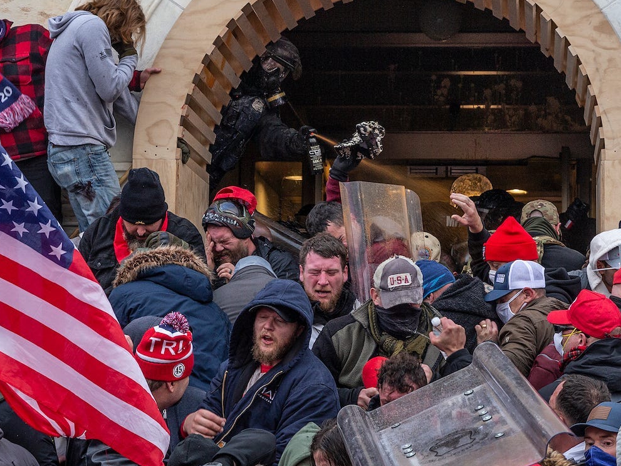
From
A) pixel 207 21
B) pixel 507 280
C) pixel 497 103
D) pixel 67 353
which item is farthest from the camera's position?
pixel 497 103

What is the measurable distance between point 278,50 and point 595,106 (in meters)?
2.39

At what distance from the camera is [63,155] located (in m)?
9.40

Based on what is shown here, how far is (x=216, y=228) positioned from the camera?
834 cm

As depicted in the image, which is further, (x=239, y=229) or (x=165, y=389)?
(x=239, y=229)

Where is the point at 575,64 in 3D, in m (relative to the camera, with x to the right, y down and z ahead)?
(1.90, -1.20, 9.91)

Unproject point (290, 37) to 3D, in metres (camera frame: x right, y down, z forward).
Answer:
(-0.19, -1.90, 13.57)

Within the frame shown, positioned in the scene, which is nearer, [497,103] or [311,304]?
[311,304]

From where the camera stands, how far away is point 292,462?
581 centimetres

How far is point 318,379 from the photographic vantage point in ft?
21.2

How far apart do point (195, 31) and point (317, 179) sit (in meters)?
3.73

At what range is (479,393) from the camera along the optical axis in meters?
5.52

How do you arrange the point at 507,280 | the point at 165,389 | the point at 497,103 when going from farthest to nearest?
the point at 497,103, the point at 507,280, the point at 165,389

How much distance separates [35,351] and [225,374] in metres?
1.48

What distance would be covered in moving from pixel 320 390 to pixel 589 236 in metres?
6.74

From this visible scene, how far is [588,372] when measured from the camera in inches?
249

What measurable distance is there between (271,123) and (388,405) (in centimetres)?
492

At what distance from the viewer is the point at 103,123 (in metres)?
9.49

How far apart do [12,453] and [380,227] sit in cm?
293

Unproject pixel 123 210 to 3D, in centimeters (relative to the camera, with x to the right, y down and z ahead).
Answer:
(-108, -13, 803)

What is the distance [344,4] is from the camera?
13.5 metres

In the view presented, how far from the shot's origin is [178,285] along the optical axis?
7.19 metres

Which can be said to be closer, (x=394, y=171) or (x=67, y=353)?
(x=67, y=353)
